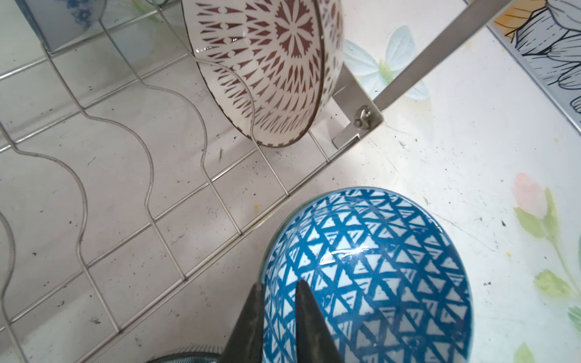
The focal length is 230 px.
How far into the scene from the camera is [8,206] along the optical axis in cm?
15.3

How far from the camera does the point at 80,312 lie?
0.154 m

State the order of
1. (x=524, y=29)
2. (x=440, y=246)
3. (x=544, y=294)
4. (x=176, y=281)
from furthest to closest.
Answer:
(x=524, y=29), (x=544, y=294), (x=176, y=281), (x=440, y=246)

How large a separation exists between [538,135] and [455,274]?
0.823 feet

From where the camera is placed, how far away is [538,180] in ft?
0.860

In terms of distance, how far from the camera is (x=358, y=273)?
166 millimetres

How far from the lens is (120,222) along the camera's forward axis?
167 millimetres

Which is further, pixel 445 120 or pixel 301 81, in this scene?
pixel 445 120

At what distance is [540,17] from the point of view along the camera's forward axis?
0.317 metres

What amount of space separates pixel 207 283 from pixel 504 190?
0.298 metres

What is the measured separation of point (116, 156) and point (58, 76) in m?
0.079

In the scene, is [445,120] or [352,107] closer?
[352,107]

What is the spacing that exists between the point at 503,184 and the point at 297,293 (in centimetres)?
27.4

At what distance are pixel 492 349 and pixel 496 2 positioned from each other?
0.257 m

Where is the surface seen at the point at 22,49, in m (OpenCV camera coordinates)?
(-0.213, -0.099, 0.169)

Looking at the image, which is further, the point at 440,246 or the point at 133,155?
the point at 133,155

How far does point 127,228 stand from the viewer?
0.550ft

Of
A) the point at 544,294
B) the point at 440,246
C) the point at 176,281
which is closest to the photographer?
the point at 440,246

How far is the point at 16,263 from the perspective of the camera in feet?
0.493

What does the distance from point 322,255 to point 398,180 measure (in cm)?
11.2

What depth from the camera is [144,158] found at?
178 millimetres

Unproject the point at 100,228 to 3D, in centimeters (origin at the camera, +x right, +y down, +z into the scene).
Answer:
(-13.7, 3.2, 16.4)

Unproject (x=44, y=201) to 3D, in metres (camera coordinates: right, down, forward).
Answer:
(-0.174, 0.013, 0.158)
